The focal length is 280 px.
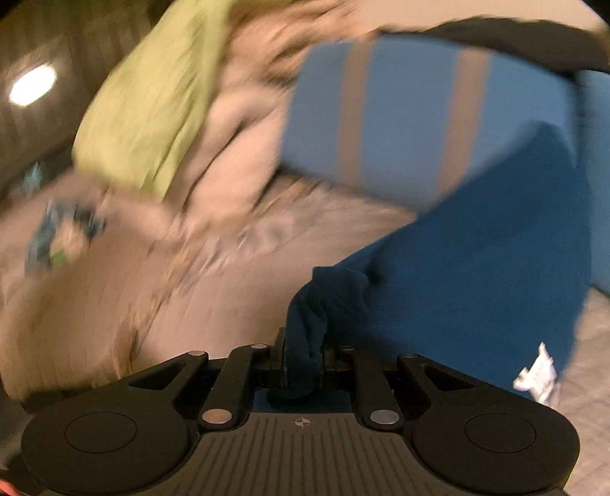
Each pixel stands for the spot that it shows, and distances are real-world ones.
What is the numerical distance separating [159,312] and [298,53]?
2.023 ft

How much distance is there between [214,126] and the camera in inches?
19.25

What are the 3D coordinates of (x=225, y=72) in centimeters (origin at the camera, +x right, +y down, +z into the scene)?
(-16.8, -42.6, 50.6)

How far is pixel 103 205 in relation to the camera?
73.2cm

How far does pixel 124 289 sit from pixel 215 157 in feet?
1.075

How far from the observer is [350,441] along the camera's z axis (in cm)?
5.0

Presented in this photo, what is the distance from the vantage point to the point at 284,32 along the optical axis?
486 millimetres

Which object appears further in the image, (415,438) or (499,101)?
(499,101)

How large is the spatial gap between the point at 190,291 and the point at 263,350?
0.392m

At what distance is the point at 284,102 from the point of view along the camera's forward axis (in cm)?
55.6

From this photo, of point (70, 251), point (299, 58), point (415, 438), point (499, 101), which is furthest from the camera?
point (70, 251)

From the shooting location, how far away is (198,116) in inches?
17.40

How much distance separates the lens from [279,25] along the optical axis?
484 mm

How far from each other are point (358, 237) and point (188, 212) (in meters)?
0.352

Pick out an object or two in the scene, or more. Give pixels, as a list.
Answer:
- blue garment (476, 275)
- white tag (536, 375)

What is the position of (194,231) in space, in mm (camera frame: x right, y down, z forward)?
(-224, -74, 564)

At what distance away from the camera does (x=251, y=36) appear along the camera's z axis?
0.485m

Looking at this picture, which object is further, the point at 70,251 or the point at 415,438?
the point at 70,251
